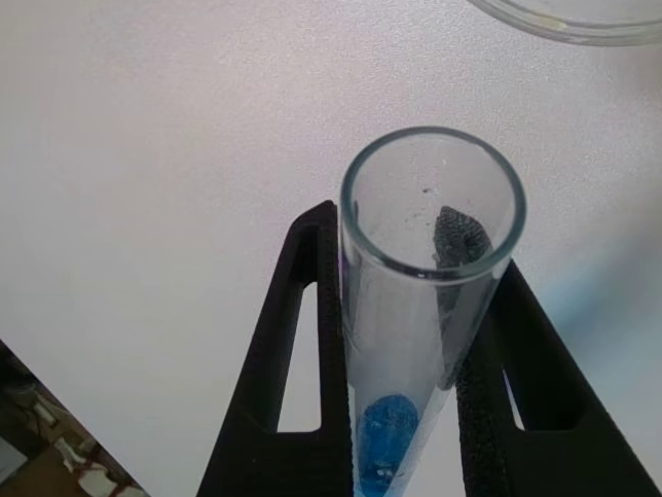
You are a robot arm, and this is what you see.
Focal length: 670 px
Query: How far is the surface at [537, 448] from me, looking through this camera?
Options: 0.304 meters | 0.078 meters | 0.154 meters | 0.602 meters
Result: 0.078 meters
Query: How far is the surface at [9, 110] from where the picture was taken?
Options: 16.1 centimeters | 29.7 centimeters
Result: 29.7 centimeters
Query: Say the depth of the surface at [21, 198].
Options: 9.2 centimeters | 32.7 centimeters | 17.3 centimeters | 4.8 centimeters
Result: 32.7 centimeters
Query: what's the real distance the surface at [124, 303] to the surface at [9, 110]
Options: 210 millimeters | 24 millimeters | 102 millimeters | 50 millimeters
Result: 102 millimeters
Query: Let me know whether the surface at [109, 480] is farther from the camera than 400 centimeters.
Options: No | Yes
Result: No
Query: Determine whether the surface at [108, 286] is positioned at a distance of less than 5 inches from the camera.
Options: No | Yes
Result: No
